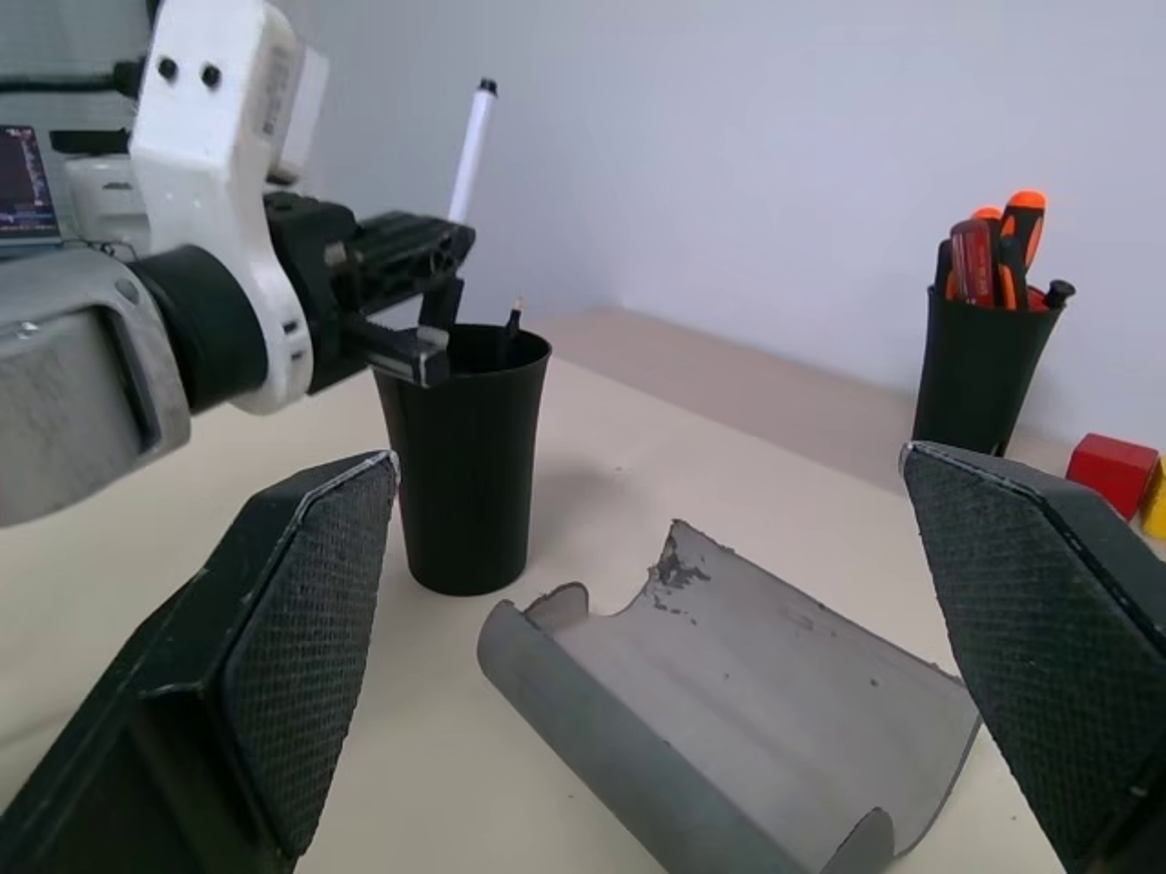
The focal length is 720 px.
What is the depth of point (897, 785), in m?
0.250
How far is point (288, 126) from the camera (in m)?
0.204
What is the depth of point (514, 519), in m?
0.348
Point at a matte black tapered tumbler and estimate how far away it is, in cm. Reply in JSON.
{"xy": [465, 454], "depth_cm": 30.9}
